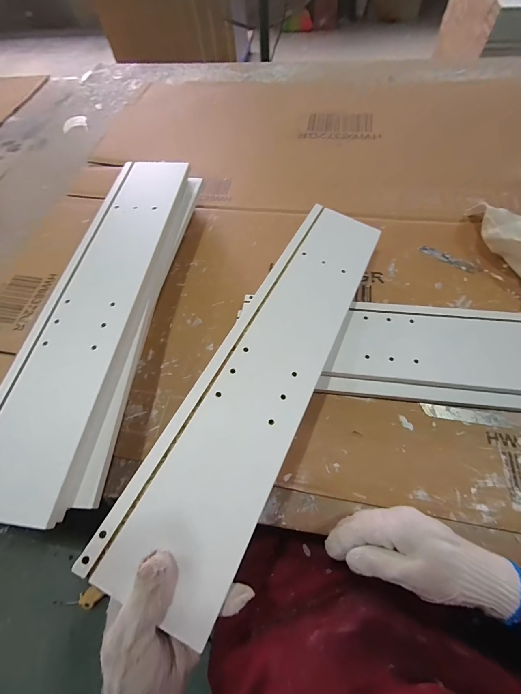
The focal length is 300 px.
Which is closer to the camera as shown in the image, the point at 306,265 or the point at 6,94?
the point at 306,265

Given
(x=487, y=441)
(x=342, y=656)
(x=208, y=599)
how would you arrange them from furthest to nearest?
(x=487, y=441) > (x=342, y=656) > (x=208, y=599)

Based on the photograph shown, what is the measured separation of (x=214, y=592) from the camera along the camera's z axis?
247 mm

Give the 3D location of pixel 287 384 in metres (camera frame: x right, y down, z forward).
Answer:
(0.031, 0.043, 0.340)

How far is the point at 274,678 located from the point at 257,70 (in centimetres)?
127.2

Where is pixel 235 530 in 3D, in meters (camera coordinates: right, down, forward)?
(-0.022, 0.166, 0.271)

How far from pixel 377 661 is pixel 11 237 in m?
0.858

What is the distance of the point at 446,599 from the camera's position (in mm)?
247

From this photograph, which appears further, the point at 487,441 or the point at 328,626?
the point at 487,441

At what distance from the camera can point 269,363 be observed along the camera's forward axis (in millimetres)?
351

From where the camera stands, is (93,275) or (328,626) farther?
(93,275)

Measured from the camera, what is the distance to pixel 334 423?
38.9cm

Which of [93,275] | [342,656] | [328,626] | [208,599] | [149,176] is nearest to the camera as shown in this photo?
[208,599]

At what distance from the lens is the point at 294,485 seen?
359mm

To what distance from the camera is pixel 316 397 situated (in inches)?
15.99

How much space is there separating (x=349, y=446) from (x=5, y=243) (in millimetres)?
734

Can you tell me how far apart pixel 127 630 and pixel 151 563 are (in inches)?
1.72

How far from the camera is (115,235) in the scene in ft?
1.473

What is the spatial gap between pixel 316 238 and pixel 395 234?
0.181 meters

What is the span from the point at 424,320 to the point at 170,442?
371 mm

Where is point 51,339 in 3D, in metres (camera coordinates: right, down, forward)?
(-0.258, -0.009, 0.368)

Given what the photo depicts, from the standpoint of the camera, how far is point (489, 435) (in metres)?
0.372

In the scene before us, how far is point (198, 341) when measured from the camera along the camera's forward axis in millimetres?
463
